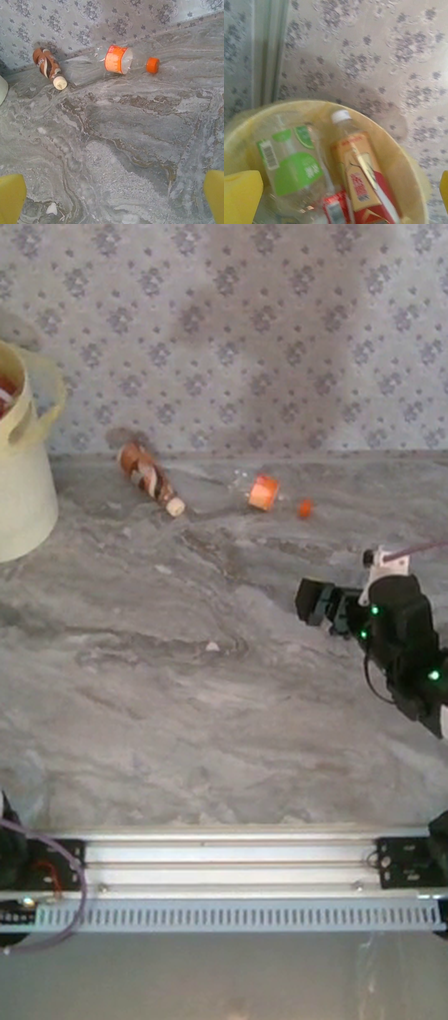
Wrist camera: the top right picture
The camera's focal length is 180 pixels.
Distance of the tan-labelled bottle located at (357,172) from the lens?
The tan-labelled bottle located at (357,172) sits about 250 mm away.
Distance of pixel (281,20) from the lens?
Pixel (281,20) sits about 279 mm away.
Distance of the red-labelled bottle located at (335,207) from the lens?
The red-labelled bottle located at (335,207) sits about 261 mm away.
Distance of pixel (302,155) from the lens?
Pixel (302,155) sits about 229 mm away.
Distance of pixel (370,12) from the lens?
Pixel (370,12) sits about 241 mm away.
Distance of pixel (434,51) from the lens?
Pixel (434,51) sits about 245 mm away.
